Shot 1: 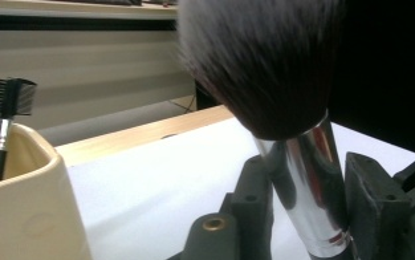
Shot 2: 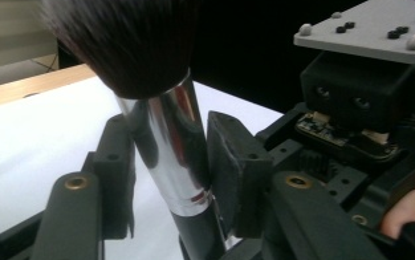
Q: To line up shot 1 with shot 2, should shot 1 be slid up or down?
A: up
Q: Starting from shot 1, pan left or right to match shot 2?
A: right
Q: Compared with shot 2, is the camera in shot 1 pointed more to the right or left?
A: left
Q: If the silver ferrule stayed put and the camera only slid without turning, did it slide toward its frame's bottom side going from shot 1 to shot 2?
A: yes
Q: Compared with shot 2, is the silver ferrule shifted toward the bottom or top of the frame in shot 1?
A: bottom
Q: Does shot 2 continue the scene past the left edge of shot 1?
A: no
